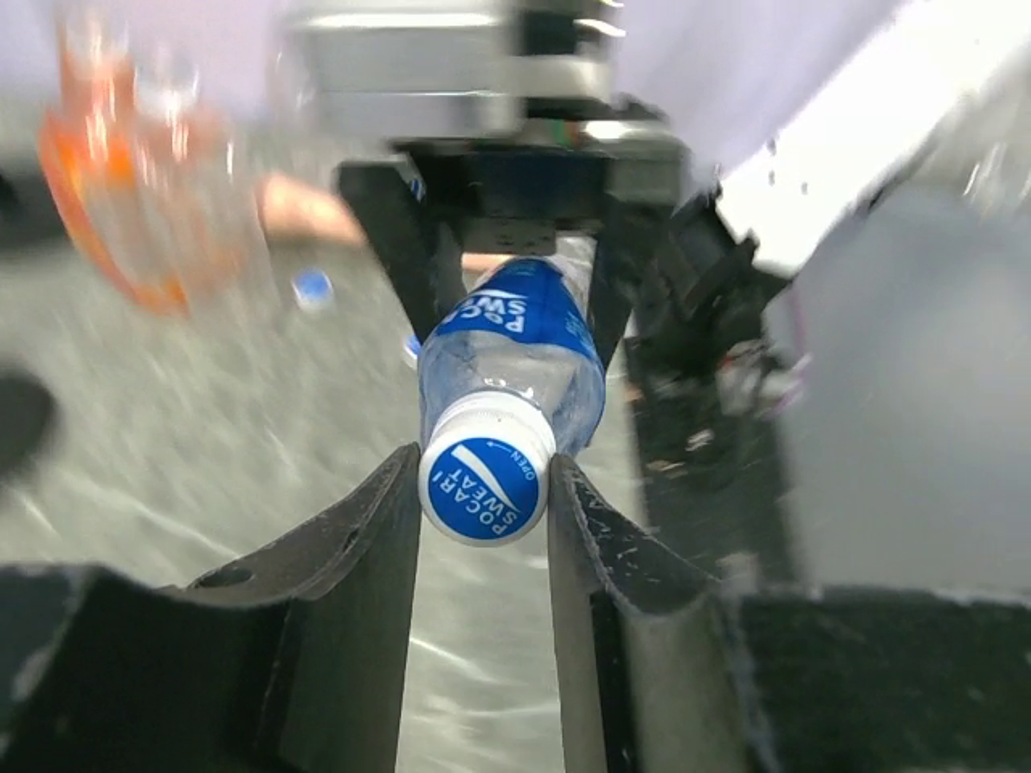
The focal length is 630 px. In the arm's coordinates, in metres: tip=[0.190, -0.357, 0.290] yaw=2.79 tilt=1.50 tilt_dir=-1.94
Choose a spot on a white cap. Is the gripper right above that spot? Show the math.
White cap: pixel (488, 451)
Spot straight below the gripper: (435, 686)
Offset right in the picture ≈ -0.001 m
Offset up in the picture ≈ -0.005 m, ignoring height (the point only appears above the landing spot because of the viewpoint)
Picture right, in the arm's axes = (cos(yaw), sin(yaw)) = (cos(2.79), sin(2.79)) = (-0.939, 0.344)
Picture up, in the arm's axes = (-sin(yaw), cos(yaw)) = (-0.344, -0.939)
Move = offset right × picture right + offset up × picture up = -0.001 × (-0.939, 0.344) + (-0.005) × (-0.344, -0.939) = (0.003, 0.004) m
Target = tip + move = (0.190, -0.357) + (0.003, 0.004) = (0.193, -0.353) m
Length of the move = √(0.003² + 0.004²) = 0.005 m
Lined up (within 0.02 m)? 0.005 < 0.02, so yes
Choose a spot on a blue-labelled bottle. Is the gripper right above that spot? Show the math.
Blue-labelled bottle: pixel (509, 366)
Spot straight below the gripper: (435, 686)
Offset right in the picture ≈ 0.004 m
Offset up in the picture ≈ 0.031 m
Picture right, in the arm's axes = (cos(yaw), sin(yaw)) = (cos(2.79), sin(2.79)) = (-0.939, 0.344)
Picture up, in the arm's axes = (-sin(yaw), cos(yaw)) = (-0.344, -0.939)
Move = offset right × picture right + offset up × picture up = 0.004 × (-0.939, 0.344) + 0.031 × (-0.344, -0.939) = (-0.014, -0.028) m
Target = tip + move = (0.190, -0.357) + (-0.014, -0.028) = (0.176, -0.385) m
Length of the move = √((-0.014)² + (-0.028)²) = 0.031 m
Lined up (within 0.02 m)? 0.031 ≥ 0.02, so no
